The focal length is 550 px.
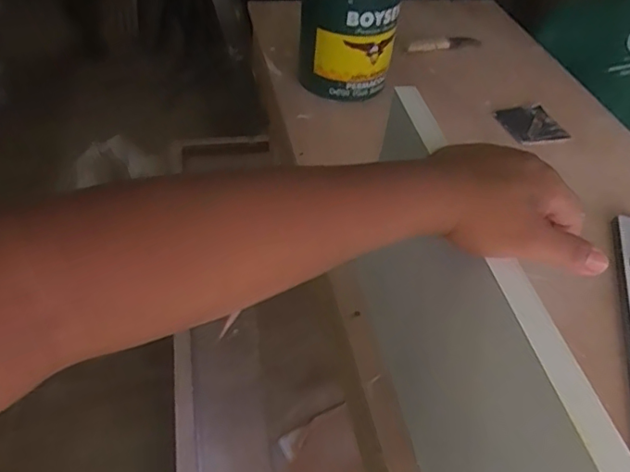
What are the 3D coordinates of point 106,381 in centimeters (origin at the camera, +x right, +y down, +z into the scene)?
(-60.6, 42.4, 162.1)

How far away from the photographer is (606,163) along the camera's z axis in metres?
0.893

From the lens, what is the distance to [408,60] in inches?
40.25

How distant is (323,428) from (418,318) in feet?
1.947

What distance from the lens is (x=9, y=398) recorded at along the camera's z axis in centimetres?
25.6

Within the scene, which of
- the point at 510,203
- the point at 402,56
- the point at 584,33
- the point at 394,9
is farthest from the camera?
the point at 584,33

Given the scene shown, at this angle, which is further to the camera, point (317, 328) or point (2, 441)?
point (2, 441)

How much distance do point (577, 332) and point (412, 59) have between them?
616 millimetres

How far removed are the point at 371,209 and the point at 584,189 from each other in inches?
23.98

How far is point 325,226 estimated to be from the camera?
0.319 metres

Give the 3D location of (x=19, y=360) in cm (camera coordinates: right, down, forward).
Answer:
(-13.2, 5.6, 25.2)

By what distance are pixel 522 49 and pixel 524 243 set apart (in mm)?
916

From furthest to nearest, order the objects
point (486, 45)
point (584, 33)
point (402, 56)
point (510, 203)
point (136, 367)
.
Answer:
point (136, 367), point (584, 33), point (486, 45), point (402, 56), point (510, 203)

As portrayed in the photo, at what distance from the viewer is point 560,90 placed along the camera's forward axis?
102.5 cm

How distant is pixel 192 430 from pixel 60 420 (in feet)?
2.318

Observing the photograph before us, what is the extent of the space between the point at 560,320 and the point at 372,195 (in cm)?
41.5

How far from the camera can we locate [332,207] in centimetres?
31.9

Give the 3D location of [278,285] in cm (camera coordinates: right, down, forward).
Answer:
(-2.1, 2.9, 32.2)

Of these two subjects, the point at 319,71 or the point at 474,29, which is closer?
the point at 319,71

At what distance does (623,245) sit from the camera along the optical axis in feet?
2.389

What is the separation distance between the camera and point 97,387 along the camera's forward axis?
1.616 m

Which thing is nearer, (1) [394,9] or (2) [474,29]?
(1) [394,9]

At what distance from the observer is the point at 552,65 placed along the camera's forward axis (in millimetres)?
1090
